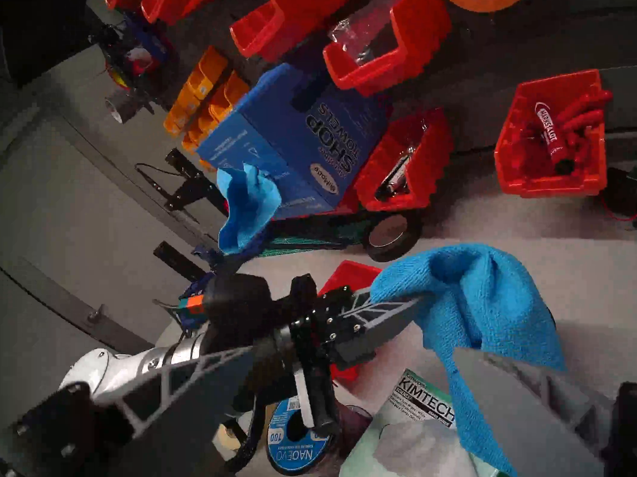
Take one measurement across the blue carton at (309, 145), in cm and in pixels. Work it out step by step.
Real size ~ 18.1 cm
Endpoints: (247, 94), (352, 180)
Apparent size = sqrt((352 - 247)**2 + (180 - 94)**2) = 136 px
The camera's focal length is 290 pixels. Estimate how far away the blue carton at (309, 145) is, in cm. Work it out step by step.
Depth = focal length * real size / apparent size = 290 * 18.1 / 136 = 38.6 cm
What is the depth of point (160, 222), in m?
2.195
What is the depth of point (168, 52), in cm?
49.7
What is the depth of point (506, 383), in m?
0.076
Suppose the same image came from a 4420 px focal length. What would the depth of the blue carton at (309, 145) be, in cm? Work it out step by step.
Depth = focal length * real size / apparent size = 4420 * 18.1 / 136 = 588.2 cm
